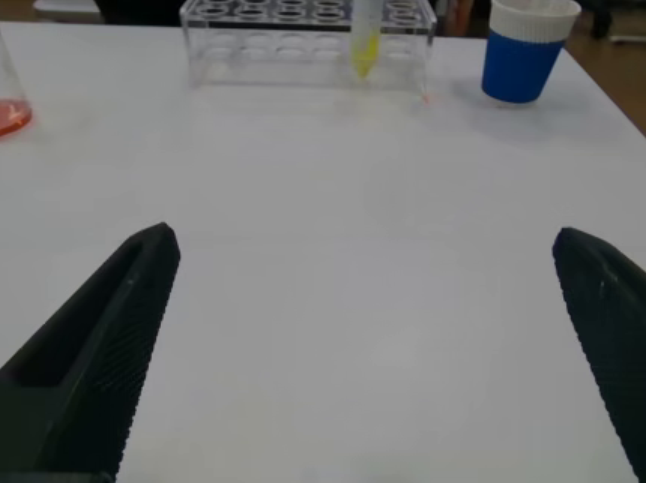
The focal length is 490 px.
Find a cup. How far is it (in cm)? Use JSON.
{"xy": [532, 15], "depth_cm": 41.6}
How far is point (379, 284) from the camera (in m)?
0.307
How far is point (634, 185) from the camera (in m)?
0.393
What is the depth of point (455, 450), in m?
0.231
